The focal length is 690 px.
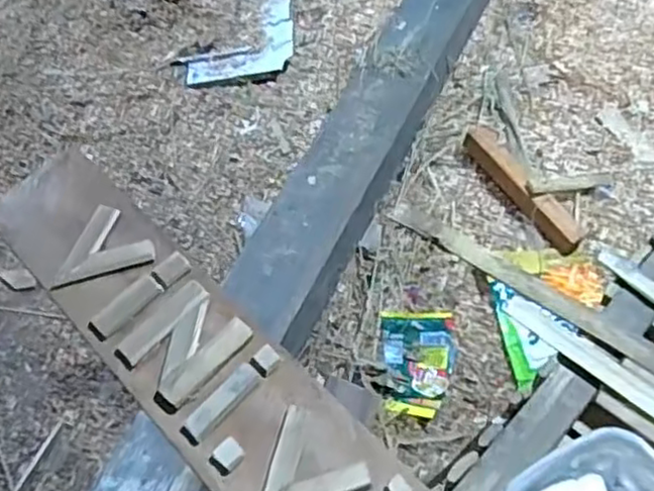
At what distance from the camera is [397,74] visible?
1011 millimetres

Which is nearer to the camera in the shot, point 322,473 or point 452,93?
point 322,473

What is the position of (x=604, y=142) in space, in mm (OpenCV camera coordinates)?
(408, -152, 1006)

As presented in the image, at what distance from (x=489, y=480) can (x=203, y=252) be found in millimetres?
637

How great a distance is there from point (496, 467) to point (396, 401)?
1.390 ft

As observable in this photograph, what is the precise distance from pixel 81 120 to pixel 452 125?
23.48 inches

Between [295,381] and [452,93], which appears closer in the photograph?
[295,381]

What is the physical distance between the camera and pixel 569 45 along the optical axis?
1.092m

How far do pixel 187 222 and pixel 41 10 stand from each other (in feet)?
1.984

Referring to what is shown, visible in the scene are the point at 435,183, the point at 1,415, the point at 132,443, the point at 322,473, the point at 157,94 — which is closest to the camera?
the point at 322,473

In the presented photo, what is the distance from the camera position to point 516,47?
1.112 metres

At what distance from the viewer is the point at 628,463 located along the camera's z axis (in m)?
0.416

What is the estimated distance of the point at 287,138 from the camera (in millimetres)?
1065

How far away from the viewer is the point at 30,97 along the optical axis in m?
1.140

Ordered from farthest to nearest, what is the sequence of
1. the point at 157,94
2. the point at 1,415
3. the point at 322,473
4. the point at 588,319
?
1. the point at 157,94
2. the point at 1,415
3. the point at 588,319
4. the point at 322,473

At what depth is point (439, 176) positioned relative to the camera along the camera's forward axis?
38.73 inches

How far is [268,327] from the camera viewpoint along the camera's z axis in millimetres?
812

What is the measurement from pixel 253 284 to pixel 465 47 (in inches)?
22.14

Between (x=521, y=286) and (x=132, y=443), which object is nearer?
(x=521, y=286)

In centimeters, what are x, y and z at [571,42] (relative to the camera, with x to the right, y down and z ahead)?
(39.7, -32.9, 109.7)

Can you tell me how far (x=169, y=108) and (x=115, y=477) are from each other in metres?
0.601

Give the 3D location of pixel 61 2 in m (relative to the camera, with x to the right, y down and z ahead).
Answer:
(-0.511, -0.467, 1.287)

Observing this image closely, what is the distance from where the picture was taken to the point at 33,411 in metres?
0.872
